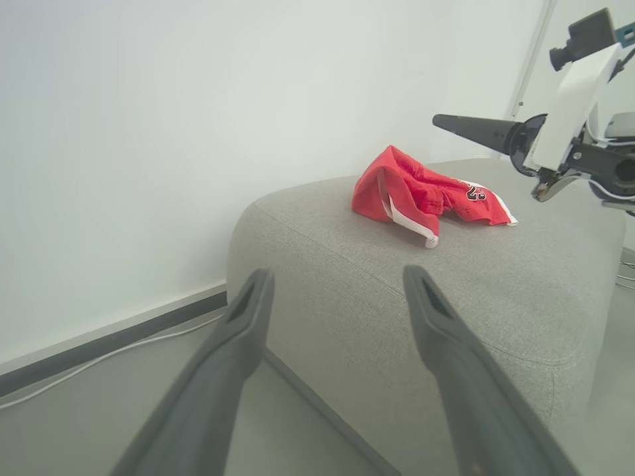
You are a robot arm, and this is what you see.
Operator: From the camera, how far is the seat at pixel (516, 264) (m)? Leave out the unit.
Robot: 0.419
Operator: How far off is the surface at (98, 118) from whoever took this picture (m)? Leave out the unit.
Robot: 0.467
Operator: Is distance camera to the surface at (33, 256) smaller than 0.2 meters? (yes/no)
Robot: no
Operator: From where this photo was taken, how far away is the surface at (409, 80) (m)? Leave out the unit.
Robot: 0.880
